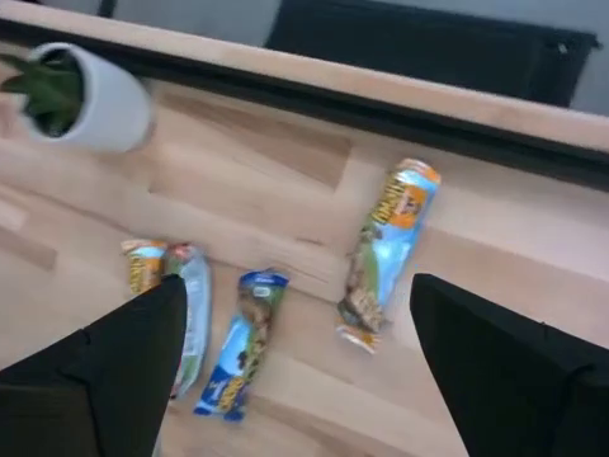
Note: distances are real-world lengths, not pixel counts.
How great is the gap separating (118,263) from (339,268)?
205mm

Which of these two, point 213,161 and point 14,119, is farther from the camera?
point 14,119

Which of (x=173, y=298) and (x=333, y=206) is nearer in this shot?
(x=173, y=298)

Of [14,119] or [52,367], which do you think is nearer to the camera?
[52,367]

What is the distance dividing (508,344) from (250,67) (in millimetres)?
291

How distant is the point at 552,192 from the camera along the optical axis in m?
0.275

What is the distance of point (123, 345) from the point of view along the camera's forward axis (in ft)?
0.215

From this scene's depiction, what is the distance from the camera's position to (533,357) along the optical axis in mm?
70

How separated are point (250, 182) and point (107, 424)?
279 mm

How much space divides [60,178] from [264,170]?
21.5cm

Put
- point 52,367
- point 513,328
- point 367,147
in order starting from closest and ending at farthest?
1. point 52,367
2. point 513,328
3. point 367,147

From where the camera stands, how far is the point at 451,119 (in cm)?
27.4

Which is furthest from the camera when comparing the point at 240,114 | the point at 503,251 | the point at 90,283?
the point at 90,283

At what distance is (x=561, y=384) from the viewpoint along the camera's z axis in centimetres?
6.5

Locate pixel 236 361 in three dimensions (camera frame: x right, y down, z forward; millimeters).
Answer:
(-53, 102, 316)

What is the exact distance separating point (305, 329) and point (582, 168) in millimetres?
212

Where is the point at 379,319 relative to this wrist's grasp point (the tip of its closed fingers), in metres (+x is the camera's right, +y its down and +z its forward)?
(0.049, 0.044, 0.177)

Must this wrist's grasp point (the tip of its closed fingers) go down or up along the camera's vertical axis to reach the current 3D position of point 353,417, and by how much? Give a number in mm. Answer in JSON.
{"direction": "down", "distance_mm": 124}

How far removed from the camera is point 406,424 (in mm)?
305

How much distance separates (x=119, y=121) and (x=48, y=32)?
0.472 feet

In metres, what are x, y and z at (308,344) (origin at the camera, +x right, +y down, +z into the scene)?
(0.003, 0.090, 0.323)

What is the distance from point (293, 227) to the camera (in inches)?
12.70

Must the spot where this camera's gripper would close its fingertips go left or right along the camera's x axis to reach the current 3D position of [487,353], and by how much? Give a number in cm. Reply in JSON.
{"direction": "right", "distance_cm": 3.3}

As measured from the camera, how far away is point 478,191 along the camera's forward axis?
0.286 m

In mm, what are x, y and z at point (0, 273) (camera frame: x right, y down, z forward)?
(-322, 48, 410)

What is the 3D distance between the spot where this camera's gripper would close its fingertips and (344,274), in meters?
0.206

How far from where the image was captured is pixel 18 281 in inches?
15.90
